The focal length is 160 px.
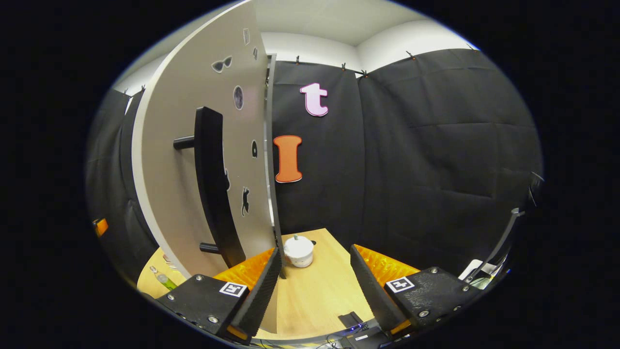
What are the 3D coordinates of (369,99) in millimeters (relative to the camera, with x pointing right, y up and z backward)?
(473, 730, -1049)

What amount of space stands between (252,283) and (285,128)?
1.00 meters

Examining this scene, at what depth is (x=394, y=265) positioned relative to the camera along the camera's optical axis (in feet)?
0.28

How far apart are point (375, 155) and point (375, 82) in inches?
27.79

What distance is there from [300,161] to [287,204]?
0.35 metres

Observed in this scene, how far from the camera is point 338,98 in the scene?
105.0 cm

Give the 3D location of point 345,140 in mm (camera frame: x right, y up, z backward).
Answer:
(257, 320, -1107)

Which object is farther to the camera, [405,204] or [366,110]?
[366,110]

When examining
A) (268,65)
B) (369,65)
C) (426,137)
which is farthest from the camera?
(369,65)

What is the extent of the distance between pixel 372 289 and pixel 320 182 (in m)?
1.02

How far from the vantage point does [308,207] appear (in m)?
1.09

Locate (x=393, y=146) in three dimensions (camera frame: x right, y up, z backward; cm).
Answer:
(55.4, 24.0, -92.0)

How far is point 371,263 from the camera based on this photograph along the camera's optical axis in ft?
0.33

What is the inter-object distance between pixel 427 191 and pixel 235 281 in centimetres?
94.7

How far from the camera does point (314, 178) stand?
3.535ft

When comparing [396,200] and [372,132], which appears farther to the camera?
[372,132]

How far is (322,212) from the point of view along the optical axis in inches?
44.52

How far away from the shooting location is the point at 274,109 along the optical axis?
921mm

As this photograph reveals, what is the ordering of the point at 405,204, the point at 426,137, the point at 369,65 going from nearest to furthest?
the point at 426,137 < the point at 405,204 < the point at 369,65

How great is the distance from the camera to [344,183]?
3.761 ft

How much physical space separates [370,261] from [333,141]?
1054mm

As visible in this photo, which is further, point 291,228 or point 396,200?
point 291,228

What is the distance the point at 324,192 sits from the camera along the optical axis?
3.652 ft
